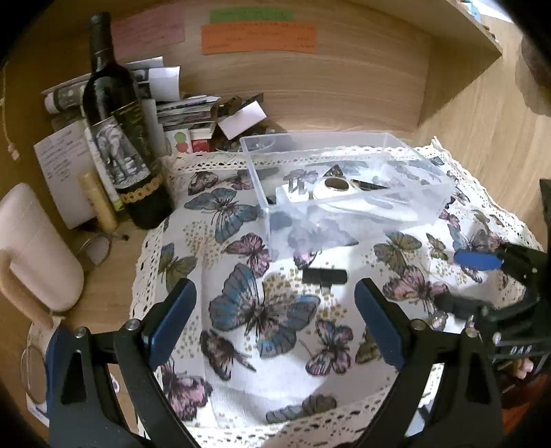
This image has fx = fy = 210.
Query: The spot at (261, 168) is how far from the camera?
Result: About 32.5 centimeters.
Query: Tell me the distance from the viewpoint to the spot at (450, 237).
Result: About 23.1 centimeters.
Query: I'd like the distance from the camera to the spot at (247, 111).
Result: About 29.6 centimeters.
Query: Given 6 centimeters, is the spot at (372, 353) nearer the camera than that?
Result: No.
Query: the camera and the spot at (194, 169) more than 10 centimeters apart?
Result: Yes.
